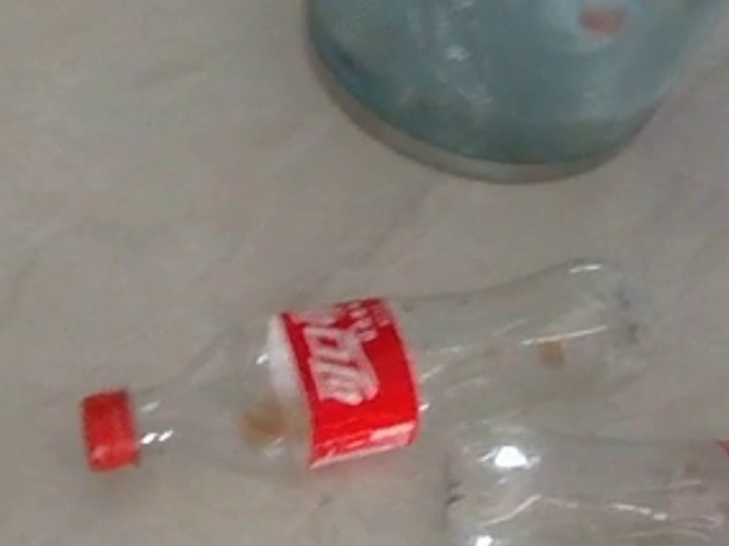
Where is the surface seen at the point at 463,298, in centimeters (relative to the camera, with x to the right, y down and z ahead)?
(4.3, 1.1, 44.1)

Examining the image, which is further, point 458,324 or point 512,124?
point 512,124

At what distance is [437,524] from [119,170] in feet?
0.76

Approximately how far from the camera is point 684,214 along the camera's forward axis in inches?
21.44

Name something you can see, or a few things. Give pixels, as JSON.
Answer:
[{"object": "clear red-label bottle", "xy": [350, 378]}]

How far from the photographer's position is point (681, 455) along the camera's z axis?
409 mm

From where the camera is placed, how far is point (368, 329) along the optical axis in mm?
409

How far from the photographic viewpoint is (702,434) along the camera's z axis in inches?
18.70

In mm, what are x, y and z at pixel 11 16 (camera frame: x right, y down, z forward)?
(-193, -140, 546)

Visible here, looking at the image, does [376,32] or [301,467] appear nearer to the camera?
[301,467]

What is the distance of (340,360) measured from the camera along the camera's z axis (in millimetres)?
400

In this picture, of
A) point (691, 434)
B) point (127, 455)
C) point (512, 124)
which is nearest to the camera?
point (127, 455)

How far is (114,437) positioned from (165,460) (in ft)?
0.16

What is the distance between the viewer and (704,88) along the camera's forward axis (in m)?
0.60

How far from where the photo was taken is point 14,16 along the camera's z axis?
0.55 metres

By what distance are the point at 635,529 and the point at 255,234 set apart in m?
0.22

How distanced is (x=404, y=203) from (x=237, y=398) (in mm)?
143

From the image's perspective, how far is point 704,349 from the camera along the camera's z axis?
0.50 metres
